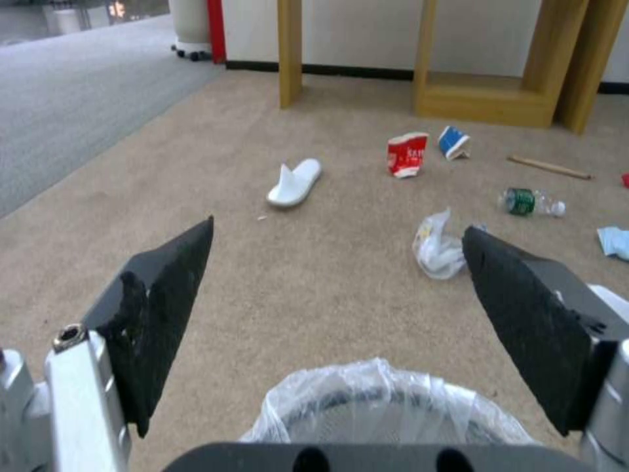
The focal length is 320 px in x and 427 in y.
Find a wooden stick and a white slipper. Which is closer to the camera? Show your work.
Wooden stick: at (544, 166), depth ~ 112.2 cm
White slipper: at (291, 191), depth ~ 93.4 cm
Compare the depths: 93.4 < 112.2
Answer: white slipper
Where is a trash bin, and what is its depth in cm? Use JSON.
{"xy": [367, 402], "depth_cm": 21.5}
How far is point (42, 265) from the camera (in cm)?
74.8
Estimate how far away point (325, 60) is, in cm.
205.8
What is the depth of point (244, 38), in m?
2.064
